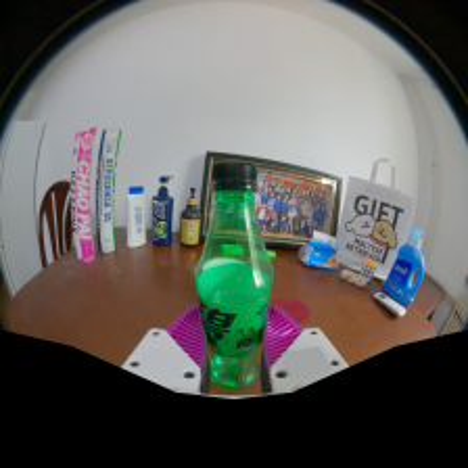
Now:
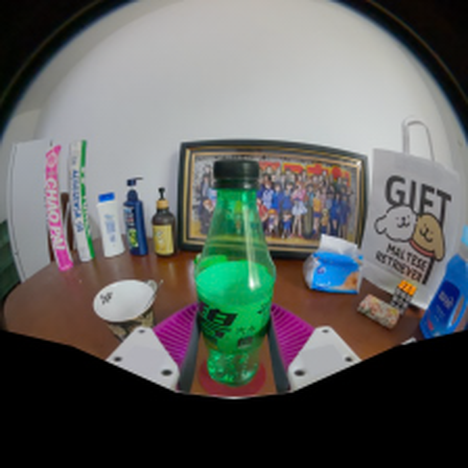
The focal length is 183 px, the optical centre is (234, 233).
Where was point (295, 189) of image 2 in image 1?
[290, 198]
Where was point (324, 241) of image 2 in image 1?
[315, 234]
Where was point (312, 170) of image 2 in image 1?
[302, 185]
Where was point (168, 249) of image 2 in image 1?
[195, 240]
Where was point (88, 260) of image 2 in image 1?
[110, 251]
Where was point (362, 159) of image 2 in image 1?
[337, 181]
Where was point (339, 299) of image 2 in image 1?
[326, 272]
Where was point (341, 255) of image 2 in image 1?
[325, 244]
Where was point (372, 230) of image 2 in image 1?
[343, 229]
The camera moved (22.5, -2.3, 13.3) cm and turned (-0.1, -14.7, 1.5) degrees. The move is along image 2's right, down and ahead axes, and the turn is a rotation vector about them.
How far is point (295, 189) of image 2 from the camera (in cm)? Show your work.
Same point in image 1: (290, 198)
Lens distortion: small
Without the rotation = (290, 198) rotated by (0.1, 14.7, -1.5) degrees = (346, 191)
Parallax in x = 346 - 295 = 51 px
Pixels from centre = 346 - 234 = 112 px
Depth = (focal length × move right - pixels from centre × move ahead) / parallax = (183 × 22.5 - 112 × 13.3) / 51 = (4117.5 - 1489.6) / 51 = 2627.9 / 51 = 51.5 cm
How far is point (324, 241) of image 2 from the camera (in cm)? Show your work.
Same point in image 1: (315, 234)
Lens distortion: too large to triangulate
Depth ≈ 37.0 cm
